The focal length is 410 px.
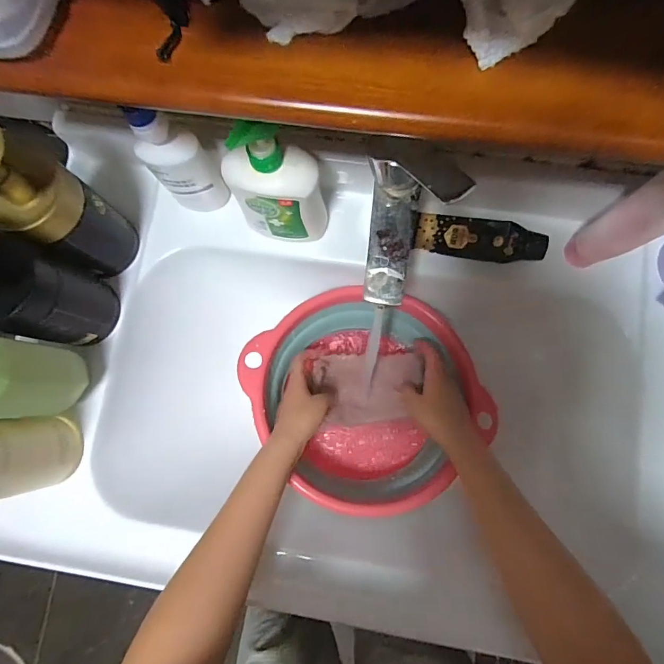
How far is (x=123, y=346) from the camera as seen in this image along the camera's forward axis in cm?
49.7

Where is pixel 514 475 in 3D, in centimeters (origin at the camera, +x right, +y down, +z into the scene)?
(22.6, 17.7, 50.8)

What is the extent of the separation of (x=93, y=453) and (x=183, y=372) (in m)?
0.140

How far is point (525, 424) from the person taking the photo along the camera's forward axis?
513 mm

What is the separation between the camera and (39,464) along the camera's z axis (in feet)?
1.325

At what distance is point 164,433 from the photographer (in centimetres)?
53.5

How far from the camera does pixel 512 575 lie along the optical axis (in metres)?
0.358

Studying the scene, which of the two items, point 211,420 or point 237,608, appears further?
point 211,420

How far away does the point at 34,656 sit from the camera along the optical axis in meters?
1.220

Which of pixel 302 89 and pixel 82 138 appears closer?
pixel 302 89

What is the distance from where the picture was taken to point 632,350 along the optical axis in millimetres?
458

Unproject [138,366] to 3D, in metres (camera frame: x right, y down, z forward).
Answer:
(-0.240, 0.043, 0.510)

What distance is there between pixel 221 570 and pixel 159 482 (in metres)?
0.231

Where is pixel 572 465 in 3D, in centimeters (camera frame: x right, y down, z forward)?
(28.0, 15.6, 48.0)

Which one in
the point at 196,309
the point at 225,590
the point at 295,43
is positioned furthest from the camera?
the point at 196,309

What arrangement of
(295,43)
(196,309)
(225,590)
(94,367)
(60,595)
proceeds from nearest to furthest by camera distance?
(295,43), (225,590), (94,367), (196,309), (60,595)

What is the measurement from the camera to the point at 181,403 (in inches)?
21.78

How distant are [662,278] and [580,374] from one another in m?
0.141

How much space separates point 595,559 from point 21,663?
158.6 cm

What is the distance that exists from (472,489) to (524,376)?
0.617ft

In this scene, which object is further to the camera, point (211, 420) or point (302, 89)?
point (211, 420)

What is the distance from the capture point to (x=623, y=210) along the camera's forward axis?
0.395 metres

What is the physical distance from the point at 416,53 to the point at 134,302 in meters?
0.419
